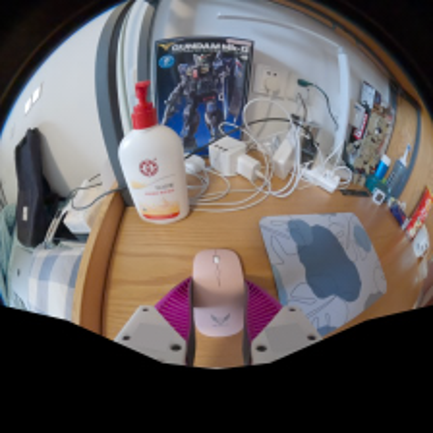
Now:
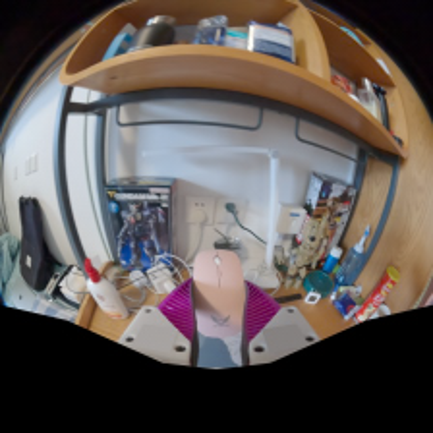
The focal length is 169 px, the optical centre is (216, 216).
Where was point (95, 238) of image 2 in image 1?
hidden
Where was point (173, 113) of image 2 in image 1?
out of view
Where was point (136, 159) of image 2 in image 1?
[194, 28]
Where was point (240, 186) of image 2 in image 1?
[310, 68]
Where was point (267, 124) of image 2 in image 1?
[326, 33]
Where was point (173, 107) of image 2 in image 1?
out of view
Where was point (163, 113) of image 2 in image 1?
out of view
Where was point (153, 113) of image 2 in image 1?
out of view
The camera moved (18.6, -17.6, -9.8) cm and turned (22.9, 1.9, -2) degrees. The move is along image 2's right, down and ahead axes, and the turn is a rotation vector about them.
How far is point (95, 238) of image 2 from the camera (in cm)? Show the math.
In image 1: hidden, so can't triangulate
Depth by eye ≈ 53.6 cm
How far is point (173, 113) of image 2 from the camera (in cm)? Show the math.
In image 1: out of view, so can't triangulate
Depth by eye ≈ 38.6 cm
